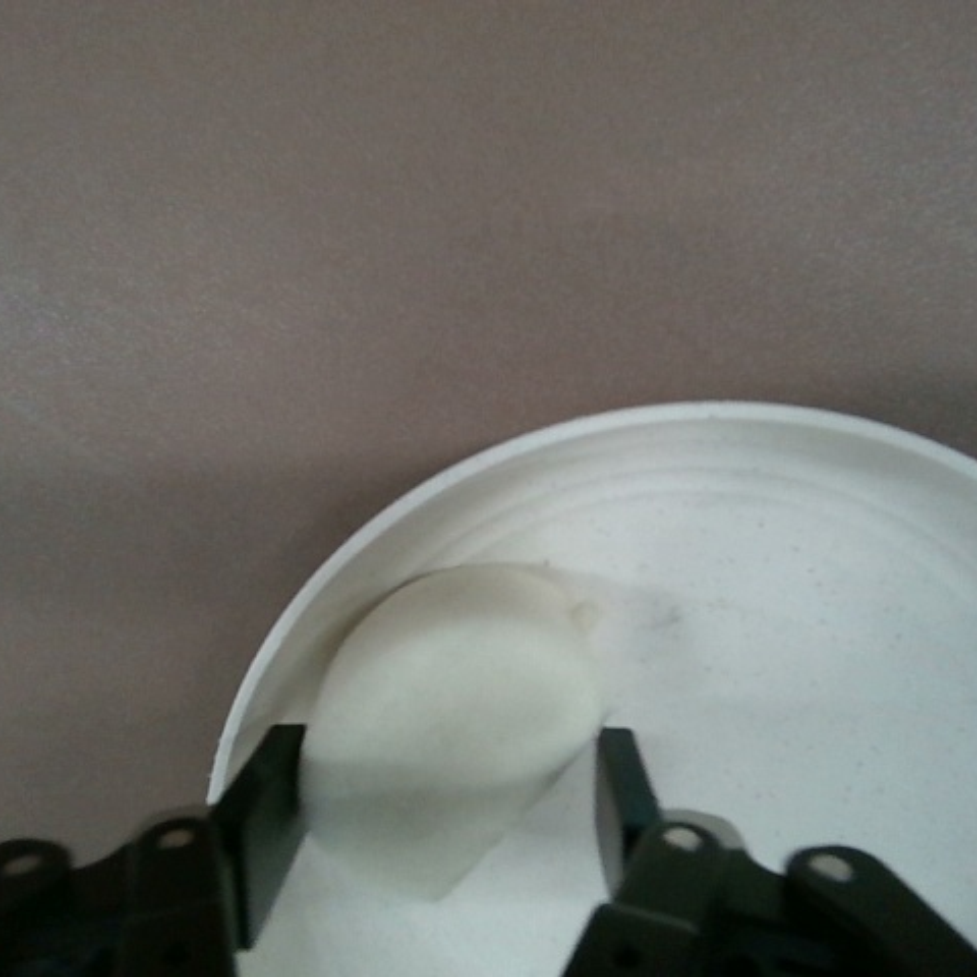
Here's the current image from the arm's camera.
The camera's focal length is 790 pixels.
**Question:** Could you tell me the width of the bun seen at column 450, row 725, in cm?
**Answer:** 4.6 cm

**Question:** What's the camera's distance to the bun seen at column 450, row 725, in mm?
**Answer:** Looks like 139 mm.

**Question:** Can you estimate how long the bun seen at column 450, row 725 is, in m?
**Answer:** 0.065 m end to end.

